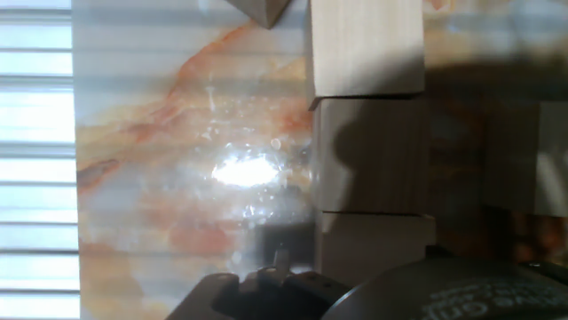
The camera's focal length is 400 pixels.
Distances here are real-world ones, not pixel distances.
straight-line distance the spot at (419, 82) to the spot at (275, 251) ... 141 mm
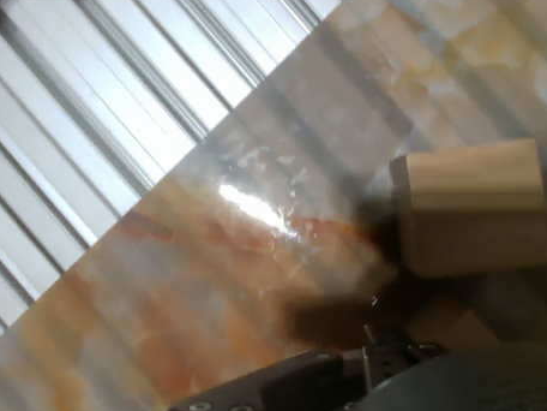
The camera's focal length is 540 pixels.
straight-line distance the mat @ (260, 269) to the spot at (253, 329) ... 35 mm
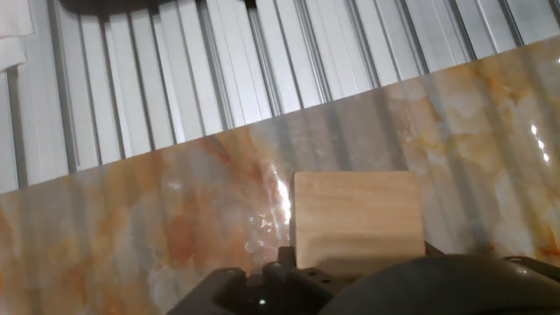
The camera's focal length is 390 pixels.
straight-line distance the marbled sheet @ (201, 218) to the spot at (430, 105) ... 220 mm
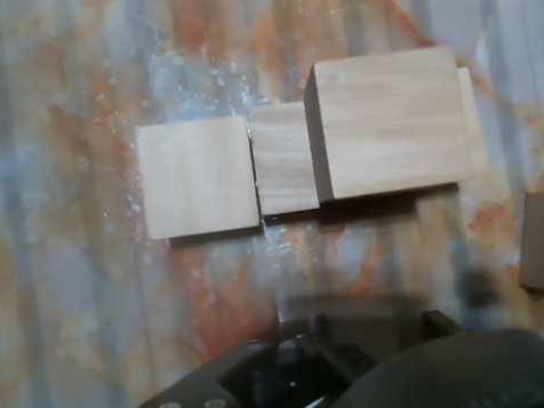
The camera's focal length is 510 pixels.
straight-line distance the raised block @ (385, 120) to the spot at (16, 125) ... 237 mm
